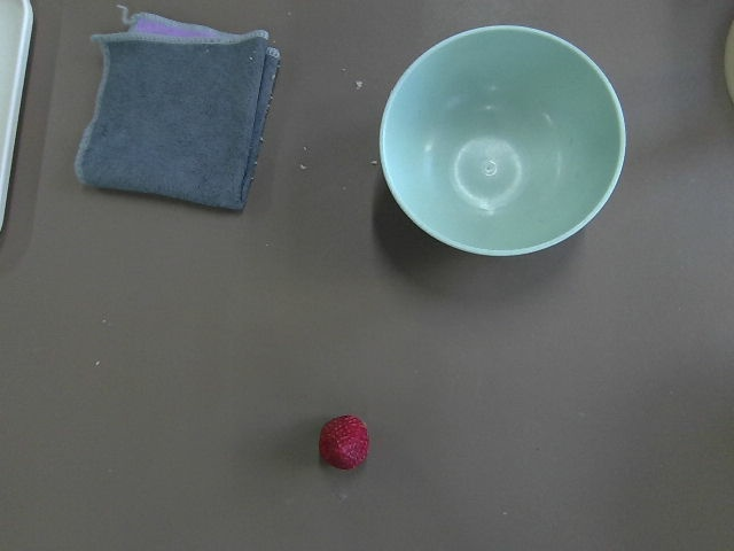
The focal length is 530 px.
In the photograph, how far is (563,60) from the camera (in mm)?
304

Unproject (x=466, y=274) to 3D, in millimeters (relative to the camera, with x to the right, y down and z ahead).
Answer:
(64, 1, 345)

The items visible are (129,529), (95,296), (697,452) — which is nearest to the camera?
(697,452)

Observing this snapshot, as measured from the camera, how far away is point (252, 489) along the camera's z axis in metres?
0.343

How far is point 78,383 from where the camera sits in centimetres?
36.6

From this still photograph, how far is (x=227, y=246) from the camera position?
36.7cm

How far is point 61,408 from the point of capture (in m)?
0.365

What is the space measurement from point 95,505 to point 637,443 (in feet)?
1.147

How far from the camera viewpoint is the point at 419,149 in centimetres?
33.5

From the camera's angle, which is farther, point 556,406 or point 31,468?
point 31,468

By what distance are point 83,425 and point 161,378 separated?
0.207 feet

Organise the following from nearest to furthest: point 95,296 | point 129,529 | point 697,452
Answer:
point 697,452, point 129,529, point 95,296

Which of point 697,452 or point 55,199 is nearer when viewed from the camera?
point 697,452

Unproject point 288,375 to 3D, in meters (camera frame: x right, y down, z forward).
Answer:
(-0.053, 0.067, 0.350)

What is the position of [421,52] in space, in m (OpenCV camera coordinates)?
(0.037, -0.154, 0.369)

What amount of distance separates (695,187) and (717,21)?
115 mm

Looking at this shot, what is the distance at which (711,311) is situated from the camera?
0.325m

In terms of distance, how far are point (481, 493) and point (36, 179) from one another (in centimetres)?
38.0

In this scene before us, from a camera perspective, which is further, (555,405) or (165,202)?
(165,202)

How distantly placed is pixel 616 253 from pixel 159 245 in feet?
1.002

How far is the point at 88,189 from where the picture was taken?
1.259 ft

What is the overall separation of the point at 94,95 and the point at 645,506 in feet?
1.522

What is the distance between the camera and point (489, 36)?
30.8cm
